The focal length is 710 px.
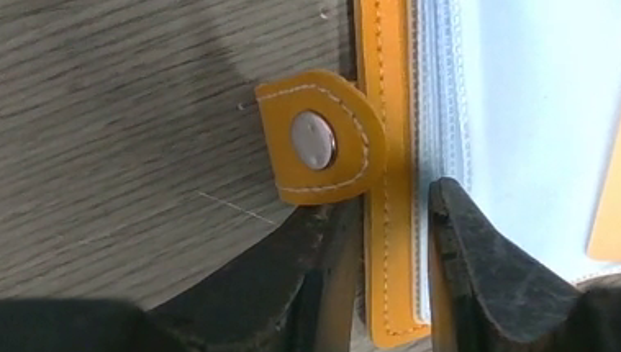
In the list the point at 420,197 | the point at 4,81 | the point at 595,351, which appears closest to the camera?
the point at 595,351

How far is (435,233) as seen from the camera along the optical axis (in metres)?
0.112

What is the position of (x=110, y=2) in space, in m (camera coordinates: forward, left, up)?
(0.124, 0.034, 0.030)

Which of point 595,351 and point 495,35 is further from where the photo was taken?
point 495,35

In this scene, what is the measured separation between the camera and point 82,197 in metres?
0.138

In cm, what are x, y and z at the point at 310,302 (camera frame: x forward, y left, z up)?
(8.4, 0.0, -1.4)

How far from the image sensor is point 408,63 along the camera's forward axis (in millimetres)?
140

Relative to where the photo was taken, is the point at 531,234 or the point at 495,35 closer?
the point at 495,35

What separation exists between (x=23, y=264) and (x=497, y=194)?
96mm

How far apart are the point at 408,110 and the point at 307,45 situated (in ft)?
0.081

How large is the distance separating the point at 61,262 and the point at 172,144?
0.100ft

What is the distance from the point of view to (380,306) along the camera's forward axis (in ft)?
0.531

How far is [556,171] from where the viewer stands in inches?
6.21

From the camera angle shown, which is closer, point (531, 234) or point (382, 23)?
point (382, 23)

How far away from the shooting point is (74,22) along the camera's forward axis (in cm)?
12.4

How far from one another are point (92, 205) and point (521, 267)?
0.083m

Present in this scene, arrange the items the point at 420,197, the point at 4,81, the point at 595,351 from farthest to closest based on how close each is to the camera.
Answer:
the point at 420,197
the point at 4,81
the point at 595,351

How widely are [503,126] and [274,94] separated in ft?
0.168

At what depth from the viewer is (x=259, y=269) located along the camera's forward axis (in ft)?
0.312

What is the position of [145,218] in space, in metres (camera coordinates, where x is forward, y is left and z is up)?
(0.143, 0.031, -0.008)

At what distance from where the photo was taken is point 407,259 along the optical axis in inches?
6.22

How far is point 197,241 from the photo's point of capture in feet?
0.486
